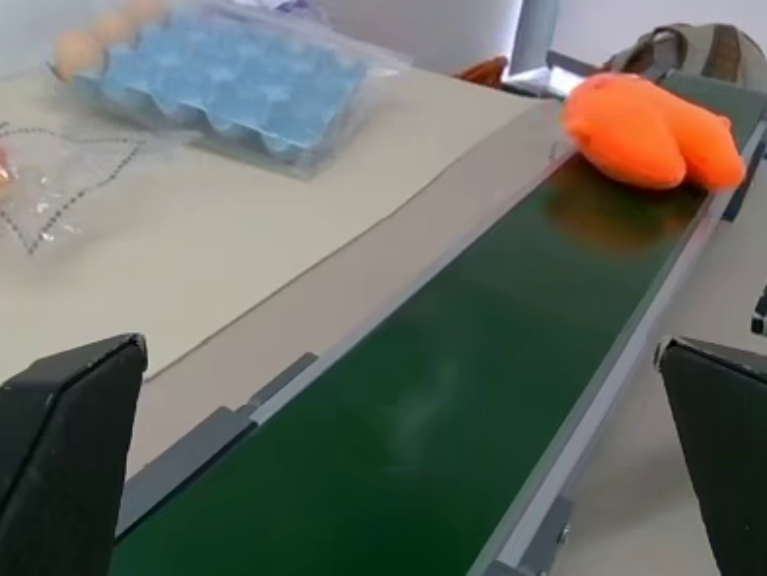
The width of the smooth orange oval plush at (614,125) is 0.045m.
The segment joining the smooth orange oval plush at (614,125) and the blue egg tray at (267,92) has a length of 0.281m.
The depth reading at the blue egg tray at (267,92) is 0.601m.
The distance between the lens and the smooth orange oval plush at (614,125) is 0.422m.
